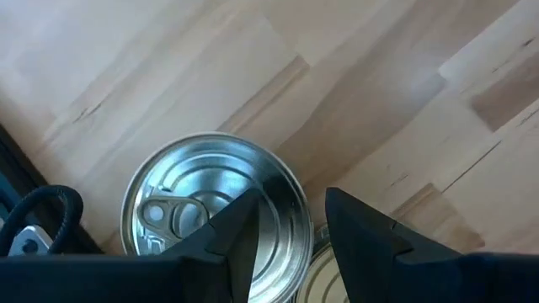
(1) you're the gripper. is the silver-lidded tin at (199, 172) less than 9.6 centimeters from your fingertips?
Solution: yep
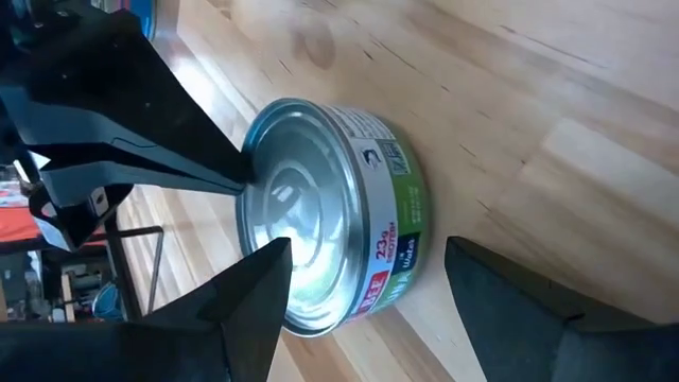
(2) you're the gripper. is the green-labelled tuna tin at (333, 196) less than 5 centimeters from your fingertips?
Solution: yep
